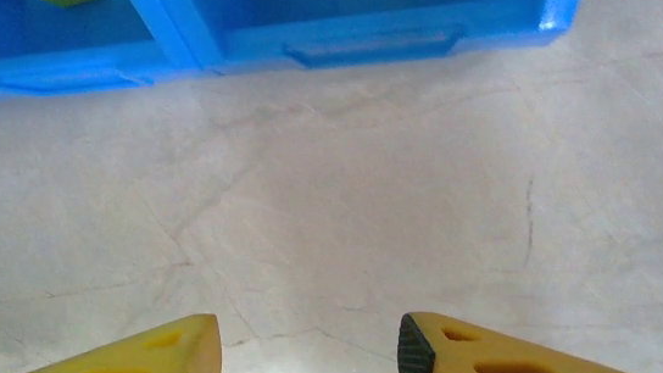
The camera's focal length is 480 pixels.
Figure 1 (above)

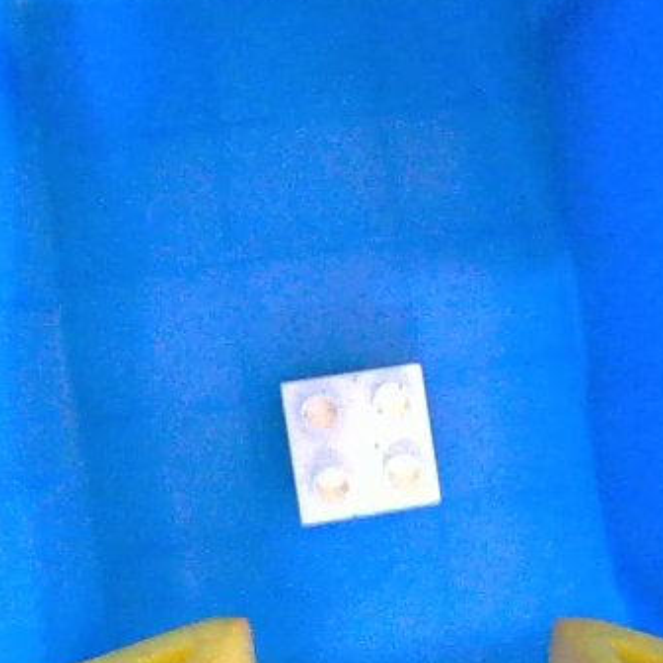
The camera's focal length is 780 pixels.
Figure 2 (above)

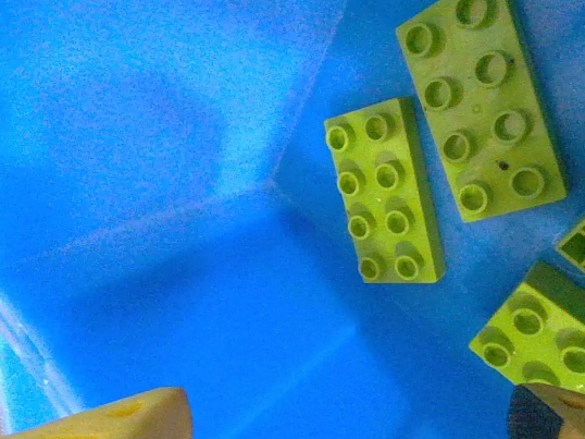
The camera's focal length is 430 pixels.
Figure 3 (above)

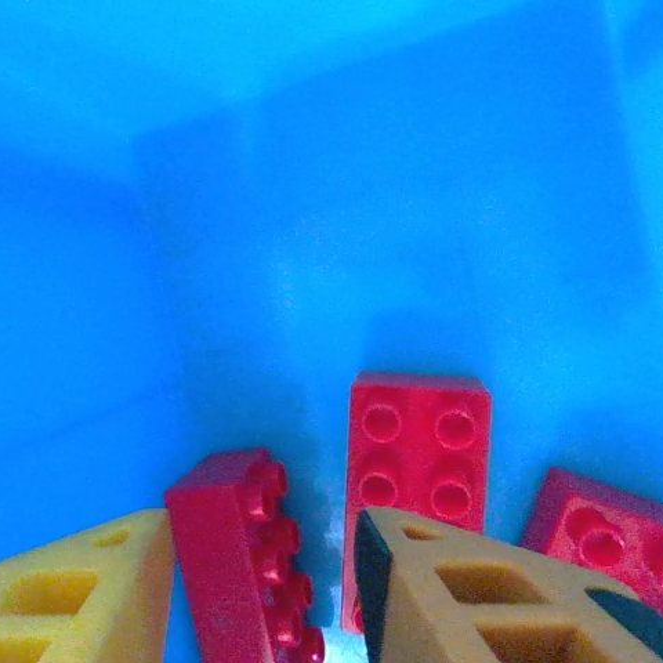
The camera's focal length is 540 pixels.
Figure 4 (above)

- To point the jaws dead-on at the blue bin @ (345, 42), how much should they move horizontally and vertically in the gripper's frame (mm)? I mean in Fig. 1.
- Right by 16 mm, then up by 28 mm
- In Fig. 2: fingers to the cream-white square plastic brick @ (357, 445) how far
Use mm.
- About 81 mm
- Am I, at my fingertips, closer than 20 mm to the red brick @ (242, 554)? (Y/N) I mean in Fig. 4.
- N
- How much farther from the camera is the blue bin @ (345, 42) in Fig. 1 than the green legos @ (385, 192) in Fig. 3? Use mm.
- 47 mm
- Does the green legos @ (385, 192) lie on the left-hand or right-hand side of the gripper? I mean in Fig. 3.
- Right
